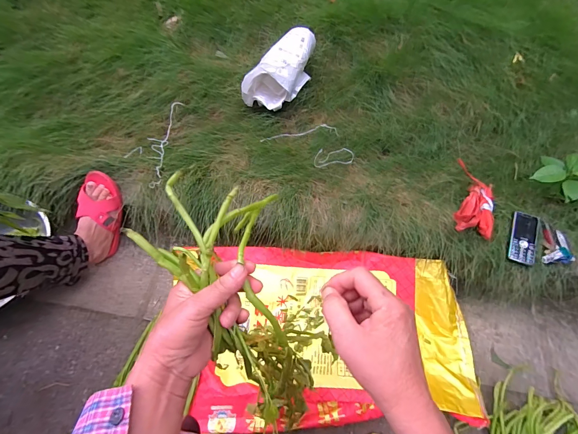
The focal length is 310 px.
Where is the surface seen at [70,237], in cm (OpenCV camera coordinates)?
(-52.7, 4.9, 73.8)

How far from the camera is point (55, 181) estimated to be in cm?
75.7

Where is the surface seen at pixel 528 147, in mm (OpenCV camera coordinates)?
(701, -203, 901)

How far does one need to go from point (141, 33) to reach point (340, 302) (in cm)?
124.5

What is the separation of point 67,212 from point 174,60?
604 mm

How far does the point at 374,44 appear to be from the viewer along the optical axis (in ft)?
3.504

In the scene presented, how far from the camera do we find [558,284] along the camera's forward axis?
71.8 centimetres

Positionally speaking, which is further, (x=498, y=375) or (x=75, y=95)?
(x=75, y=95)

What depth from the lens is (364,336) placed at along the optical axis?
0.262m

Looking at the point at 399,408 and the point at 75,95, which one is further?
the point at 75,95

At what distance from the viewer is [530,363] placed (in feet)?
2.429

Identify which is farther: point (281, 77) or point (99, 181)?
point (281, 77)

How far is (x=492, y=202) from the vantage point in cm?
73.8

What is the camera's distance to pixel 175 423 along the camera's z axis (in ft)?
0.897

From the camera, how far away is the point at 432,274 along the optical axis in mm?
721

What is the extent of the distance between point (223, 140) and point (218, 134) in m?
0.028

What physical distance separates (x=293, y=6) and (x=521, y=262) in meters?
1.151

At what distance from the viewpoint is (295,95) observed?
3.141 feet

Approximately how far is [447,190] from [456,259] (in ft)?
0.618

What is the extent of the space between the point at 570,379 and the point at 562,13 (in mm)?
1225

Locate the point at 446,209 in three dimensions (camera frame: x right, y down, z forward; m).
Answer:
(0.378, -0.019, 0.734)

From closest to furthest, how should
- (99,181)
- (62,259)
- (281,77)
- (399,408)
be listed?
1. (399,408)
2. (62,259)
3. (99,181)
4. (281,77)

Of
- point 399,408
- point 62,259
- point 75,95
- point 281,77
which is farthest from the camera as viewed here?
point 75,95
